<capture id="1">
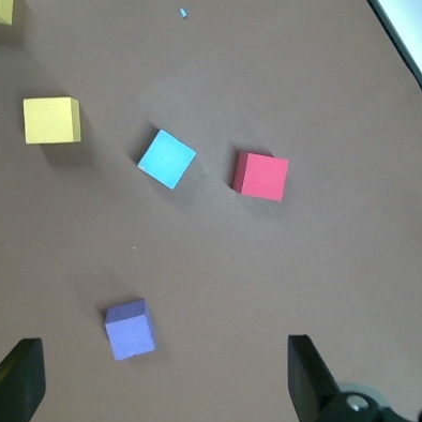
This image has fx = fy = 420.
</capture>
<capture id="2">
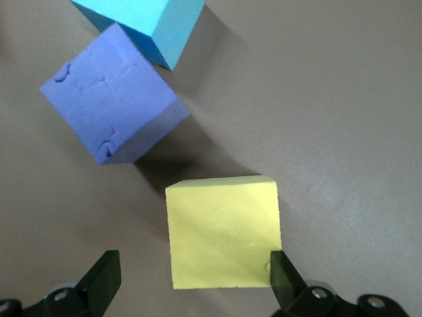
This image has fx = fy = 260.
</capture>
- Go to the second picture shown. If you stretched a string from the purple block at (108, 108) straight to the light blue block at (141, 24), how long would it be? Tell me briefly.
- approx 53 mm
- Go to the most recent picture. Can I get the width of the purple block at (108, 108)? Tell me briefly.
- About 60 mm, judging by the image.
